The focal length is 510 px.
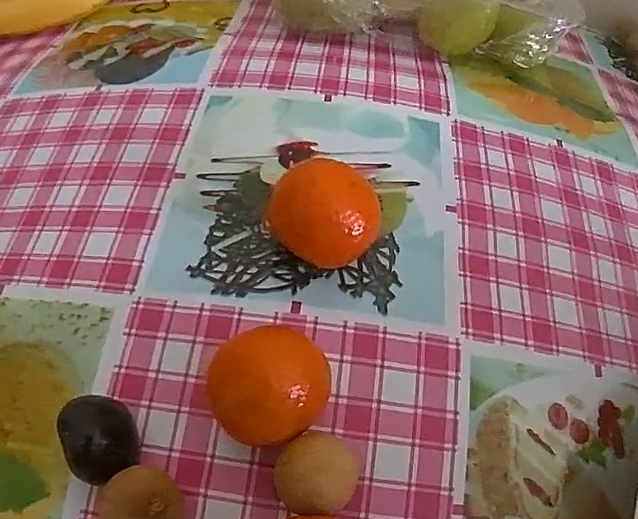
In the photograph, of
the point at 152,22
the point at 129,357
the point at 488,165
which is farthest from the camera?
the point at 152,22

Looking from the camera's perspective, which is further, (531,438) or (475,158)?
(475,158)

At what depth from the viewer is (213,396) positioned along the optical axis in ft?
0.450

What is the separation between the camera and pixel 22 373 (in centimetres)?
16.1

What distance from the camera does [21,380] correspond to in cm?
15.9

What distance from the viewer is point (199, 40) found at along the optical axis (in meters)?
0.280

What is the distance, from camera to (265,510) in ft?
0.464

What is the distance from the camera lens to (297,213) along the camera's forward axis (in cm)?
17.2

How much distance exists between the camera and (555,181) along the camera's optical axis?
23.2cm

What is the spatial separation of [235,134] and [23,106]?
13.1 centimetres

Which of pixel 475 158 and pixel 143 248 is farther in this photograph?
pixel 475 158

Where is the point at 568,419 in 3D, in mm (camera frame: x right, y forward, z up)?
(94, 165, -53)

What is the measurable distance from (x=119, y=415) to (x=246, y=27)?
24.7 cm

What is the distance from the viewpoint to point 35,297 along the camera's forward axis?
0.587ft

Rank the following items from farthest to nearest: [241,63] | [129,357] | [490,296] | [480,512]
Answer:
[241,63] → [490,296] → [129,357] → [480,512]

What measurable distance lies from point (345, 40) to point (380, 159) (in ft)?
0.346

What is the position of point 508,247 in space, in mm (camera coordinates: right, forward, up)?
(80, 206, 8)

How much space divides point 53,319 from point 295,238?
0.317 ft

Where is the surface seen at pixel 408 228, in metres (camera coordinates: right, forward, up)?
(0.037, 0.207, 0.013)

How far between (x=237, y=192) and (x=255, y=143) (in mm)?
30

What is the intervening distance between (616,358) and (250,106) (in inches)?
7.85

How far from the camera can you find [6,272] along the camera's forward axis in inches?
7.28

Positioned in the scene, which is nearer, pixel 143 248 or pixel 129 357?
pixel 129 357
